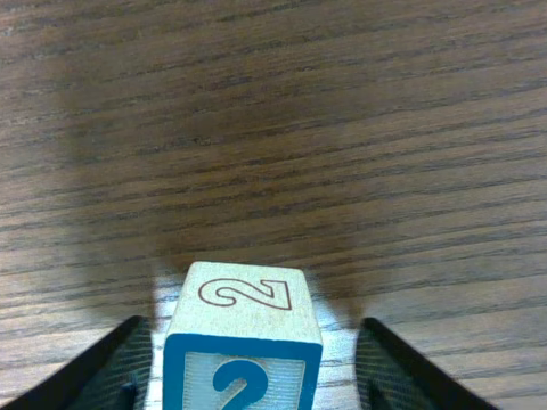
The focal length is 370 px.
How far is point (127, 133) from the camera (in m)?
0.09
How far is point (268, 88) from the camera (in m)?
0.09
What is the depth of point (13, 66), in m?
0.09
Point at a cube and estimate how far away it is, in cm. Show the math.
Location: (243, 347)
Edges: (166, 335), (319, 335)
Apparent size = 319 - 166 = 153 px
Real size ≈ 2.8 cm
Distance = focal length * real size / apparent size = 370 * 2.8 / 153 = 6.8 cm
